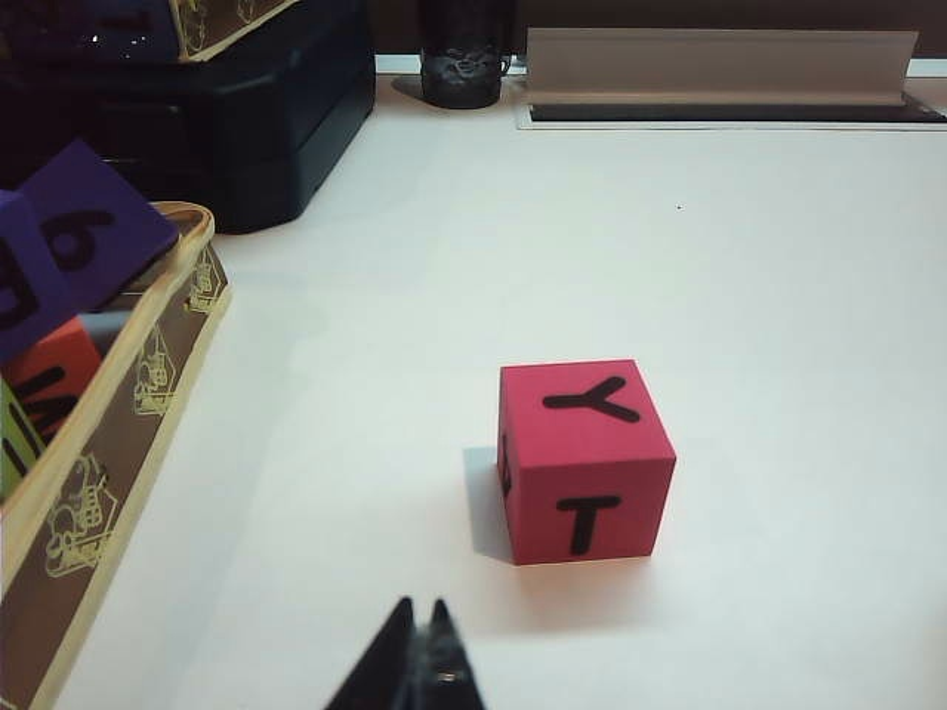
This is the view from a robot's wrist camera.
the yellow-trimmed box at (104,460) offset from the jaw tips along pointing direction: 124 mm.
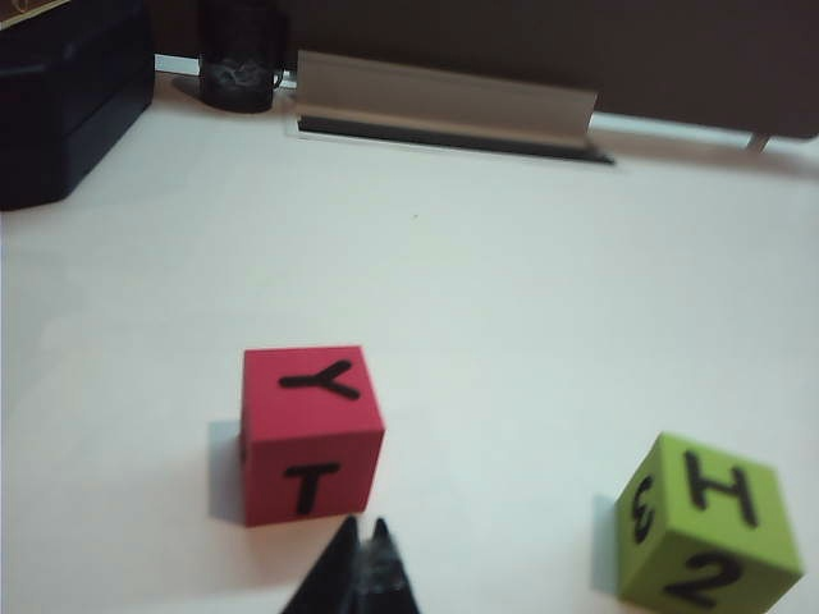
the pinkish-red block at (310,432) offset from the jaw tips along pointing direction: 99 mm.
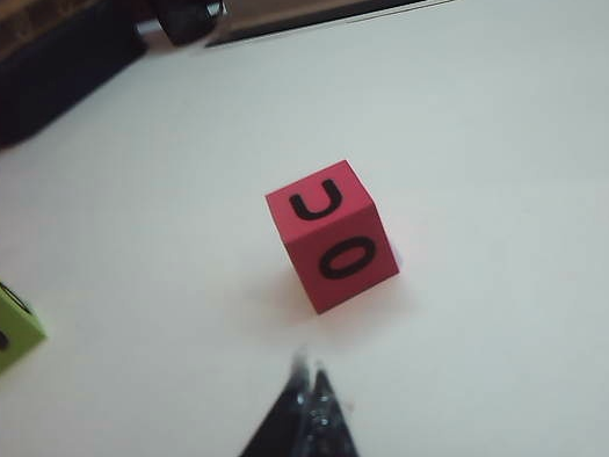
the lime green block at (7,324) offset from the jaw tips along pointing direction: 169 mm.
